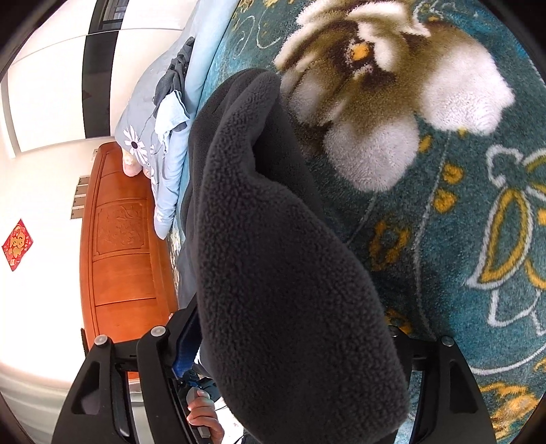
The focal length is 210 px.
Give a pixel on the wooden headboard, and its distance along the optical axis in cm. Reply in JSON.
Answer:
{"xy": [119, 239], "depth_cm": 100.3}

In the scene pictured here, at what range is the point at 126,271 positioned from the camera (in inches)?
37.23

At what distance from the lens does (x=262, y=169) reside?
3.84 inches

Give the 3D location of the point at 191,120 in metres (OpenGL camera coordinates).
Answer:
(-0.200, 0.282, -0.433)

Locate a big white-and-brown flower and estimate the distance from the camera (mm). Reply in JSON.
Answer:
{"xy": [392, 102], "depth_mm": 69}

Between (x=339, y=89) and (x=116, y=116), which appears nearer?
(x=339, y=89)

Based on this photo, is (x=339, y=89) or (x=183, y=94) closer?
(x=339, y=89)

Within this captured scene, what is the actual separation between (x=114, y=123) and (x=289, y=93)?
2.143 m

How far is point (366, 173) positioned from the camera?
0.091m

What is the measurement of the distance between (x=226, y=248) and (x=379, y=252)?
0.071m

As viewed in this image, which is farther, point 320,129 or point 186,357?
point 320,129

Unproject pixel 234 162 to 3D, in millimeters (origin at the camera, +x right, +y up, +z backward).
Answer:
(-14, 27, -73)

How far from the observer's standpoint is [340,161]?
103mm

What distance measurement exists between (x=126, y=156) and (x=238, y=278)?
142.5cm

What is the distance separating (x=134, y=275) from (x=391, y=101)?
4.077 ft

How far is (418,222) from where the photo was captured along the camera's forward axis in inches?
2.80

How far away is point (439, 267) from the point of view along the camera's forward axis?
64 mm

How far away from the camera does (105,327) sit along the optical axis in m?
0.762

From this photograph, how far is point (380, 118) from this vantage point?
0.252 feet
